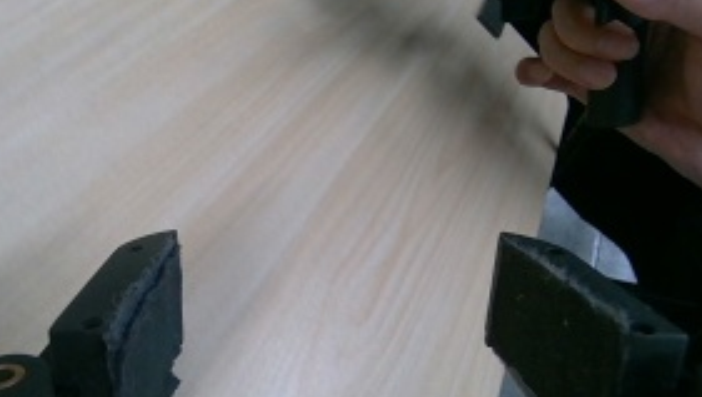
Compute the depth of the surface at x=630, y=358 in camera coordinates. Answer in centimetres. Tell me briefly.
About 7.1 cm.
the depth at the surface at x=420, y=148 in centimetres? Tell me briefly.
26.4 cm, roughly.
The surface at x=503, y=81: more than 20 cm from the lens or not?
Yes.
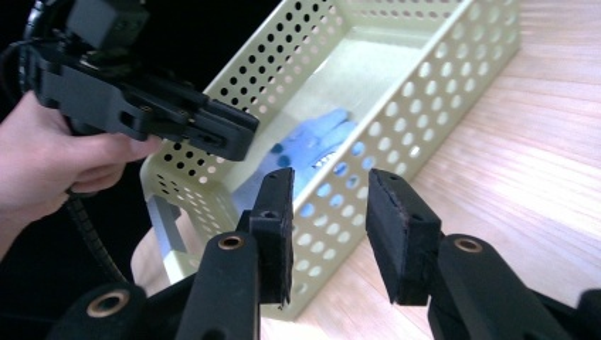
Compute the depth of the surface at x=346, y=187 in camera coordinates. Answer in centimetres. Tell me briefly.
About 18.1 cm.
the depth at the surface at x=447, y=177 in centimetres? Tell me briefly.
20.9 cm, roughly.
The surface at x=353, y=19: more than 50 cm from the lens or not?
No.
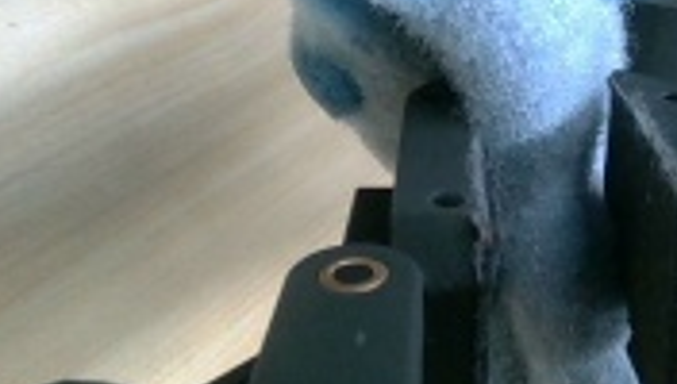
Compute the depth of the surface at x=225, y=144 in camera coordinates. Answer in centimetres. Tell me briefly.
About 22.1 cm.
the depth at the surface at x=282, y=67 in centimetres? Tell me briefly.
24.4 cm, roughly.
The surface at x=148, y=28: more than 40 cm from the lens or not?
No.
